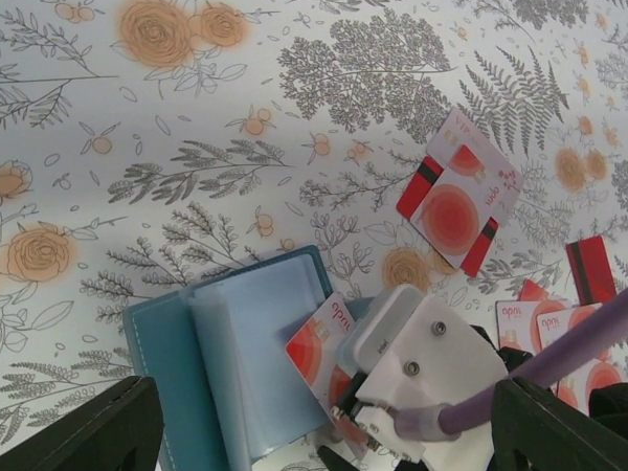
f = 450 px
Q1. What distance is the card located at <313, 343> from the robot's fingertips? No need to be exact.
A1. 6 inches.

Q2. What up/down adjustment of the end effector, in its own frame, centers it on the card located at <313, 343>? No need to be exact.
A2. Down by 4 inches.

